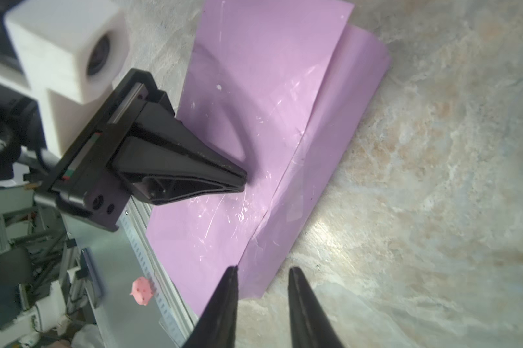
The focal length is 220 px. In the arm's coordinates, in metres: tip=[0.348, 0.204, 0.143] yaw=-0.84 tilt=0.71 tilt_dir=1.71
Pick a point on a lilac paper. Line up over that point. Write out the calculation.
Lilac paper: pixel (269, 28)
Spot straight below the gripper: (343, 201)
Error right in the picture ≈ -0.025 m
Error up in the picture ≈ 0.119 m
Picture right, in the arm's axes = (cos(yaw), sin(yaw)) = (cos(-0.84), sin(-0.84)) = (0.667, -0.745)
Picture up, in the arm's axes = (-sin(yaw), cos(yaw)) = (0.745, 0.667)
Move = error right * picture right + error up * picture up = -0.025 * (0.667, -0.745) + 0.119 * (0.745, 0.667) = (0.072, 0.098) m
Goal = tip + move = (0.348, 0.204) + (0.072, 0.098) = (0.420, 0.302) m
Distance to move = sqrt(0.072^2 + 0.098^2) = 0.122 m
Lined up before moving (within 0.02 m)? 0.122 >= 0.02, so no
